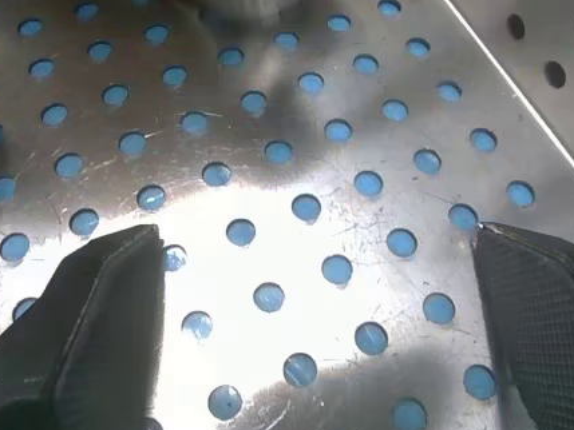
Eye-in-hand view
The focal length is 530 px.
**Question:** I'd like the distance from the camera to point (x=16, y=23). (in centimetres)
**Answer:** 13.4

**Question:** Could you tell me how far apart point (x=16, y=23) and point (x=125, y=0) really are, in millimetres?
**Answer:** 29

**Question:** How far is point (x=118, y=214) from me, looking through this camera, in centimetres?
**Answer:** 11.2

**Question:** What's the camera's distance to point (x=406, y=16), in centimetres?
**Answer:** 13.8

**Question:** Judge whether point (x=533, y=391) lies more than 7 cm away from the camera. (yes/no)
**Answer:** yes

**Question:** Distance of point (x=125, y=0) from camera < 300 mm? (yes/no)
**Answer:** yes

